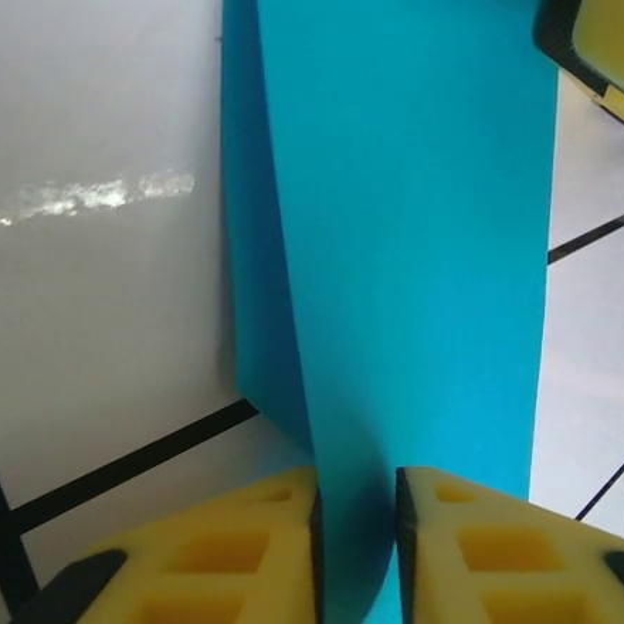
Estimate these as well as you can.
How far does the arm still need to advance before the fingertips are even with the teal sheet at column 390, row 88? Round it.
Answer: About 4 cm.
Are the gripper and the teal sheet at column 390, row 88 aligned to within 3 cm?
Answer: No.
